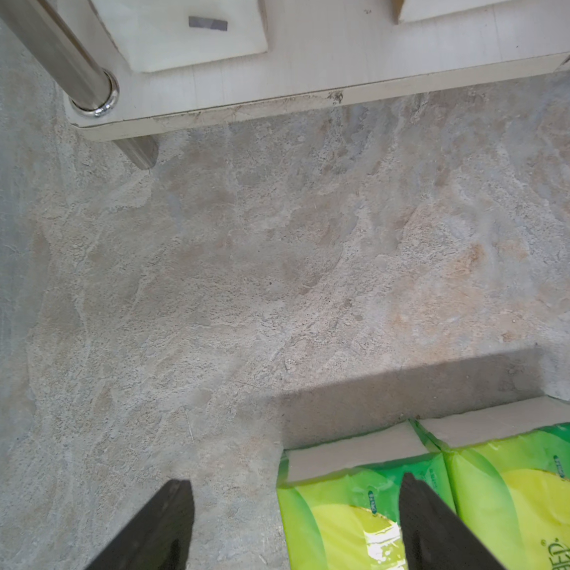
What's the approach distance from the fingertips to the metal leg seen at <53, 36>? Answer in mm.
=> 133
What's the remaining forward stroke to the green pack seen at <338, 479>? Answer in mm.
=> 59
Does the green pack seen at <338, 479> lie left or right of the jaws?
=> right
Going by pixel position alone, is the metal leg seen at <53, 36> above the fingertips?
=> yes
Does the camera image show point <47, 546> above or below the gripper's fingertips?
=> below
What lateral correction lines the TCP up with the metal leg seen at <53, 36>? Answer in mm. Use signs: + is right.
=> -115
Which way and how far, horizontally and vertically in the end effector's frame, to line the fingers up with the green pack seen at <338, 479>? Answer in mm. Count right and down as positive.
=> [22, 74]
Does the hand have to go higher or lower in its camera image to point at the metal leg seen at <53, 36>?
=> up
